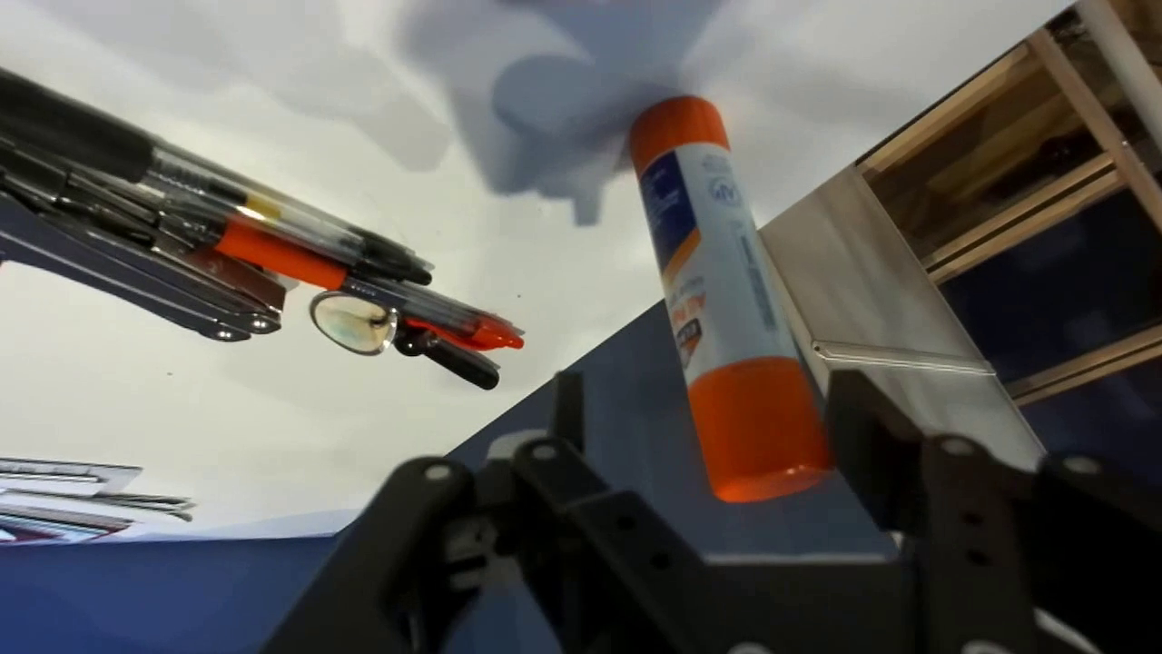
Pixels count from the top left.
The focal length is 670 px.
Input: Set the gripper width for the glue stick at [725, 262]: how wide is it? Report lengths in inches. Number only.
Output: 1.1
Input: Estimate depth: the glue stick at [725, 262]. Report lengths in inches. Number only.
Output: 5.9
